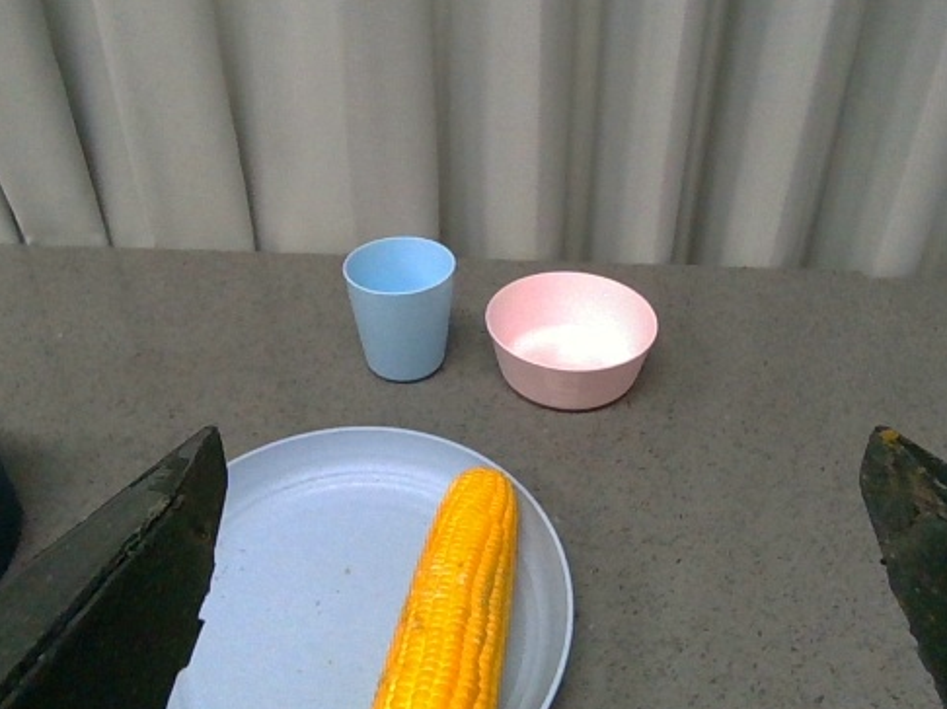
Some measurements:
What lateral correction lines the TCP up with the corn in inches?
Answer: 0.5 left
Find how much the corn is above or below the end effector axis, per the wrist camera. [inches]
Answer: 8.9 down
